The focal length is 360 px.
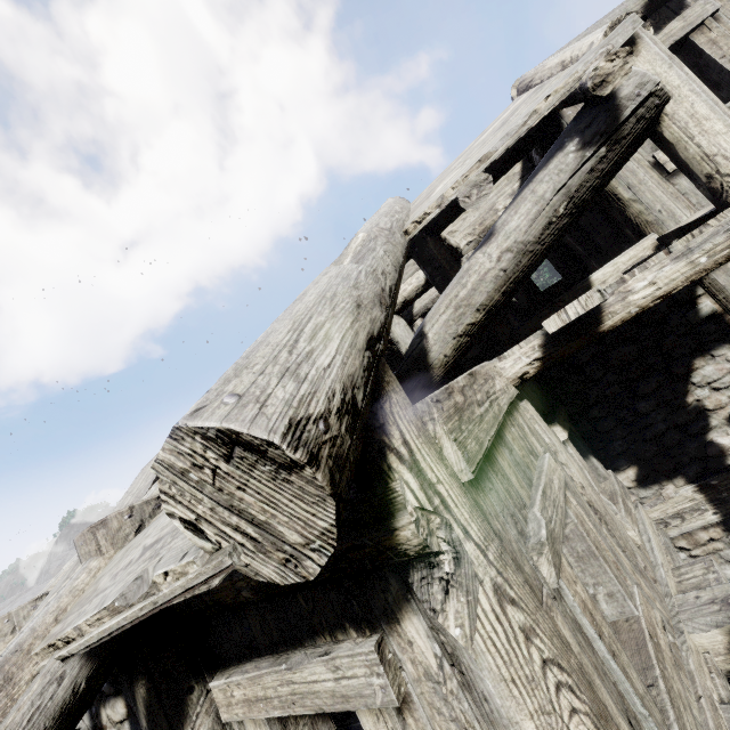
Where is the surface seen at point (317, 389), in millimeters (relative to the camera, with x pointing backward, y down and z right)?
(-1081, 73, -140)

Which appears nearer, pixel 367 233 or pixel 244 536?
pixel 244 536

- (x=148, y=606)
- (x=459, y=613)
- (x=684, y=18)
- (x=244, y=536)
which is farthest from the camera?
(x=684, y=18)

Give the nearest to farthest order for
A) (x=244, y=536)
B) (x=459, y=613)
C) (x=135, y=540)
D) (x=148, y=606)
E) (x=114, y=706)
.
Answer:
1. (x=244, y=536)
2. (x=148, y=606)
3. (x=459, y=613)
4. (x=135, y=540)
5. (x=114, y=706)

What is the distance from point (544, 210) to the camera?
10.4 ft

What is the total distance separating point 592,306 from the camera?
2818 mm

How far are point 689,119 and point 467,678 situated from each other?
13.0ft

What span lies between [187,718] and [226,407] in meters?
2.42

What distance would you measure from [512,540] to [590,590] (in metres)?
1.51

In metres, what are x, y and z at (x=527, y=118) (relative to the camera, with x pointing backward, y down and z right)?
(-2.97, -2.01, 1.32)

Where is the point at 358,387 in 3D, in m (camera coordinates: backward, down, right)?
(-1.26, 0.08, -0.02)

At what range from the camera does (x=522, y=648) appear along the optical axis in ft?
4.41

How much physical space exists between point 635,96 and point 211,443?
3837 mm

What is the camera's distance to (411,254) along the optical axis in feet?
20.3

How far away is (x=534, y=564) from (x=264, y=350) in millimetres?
1673

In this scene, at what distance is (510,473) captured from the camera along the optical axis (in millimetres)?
2318

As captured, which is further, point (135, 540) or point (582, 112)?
point (582, 112)

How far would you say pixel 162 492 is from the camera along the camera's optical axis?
105 cm

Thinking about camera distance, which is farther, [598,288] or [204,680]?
[598,288]

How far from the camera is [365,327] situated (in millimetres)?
1549

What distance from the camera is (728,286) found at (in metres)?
4.34

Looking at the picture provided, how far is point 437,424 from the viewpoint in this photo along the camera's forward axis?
172 cm

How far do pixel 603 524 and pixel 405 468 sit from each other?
2898 millimetres
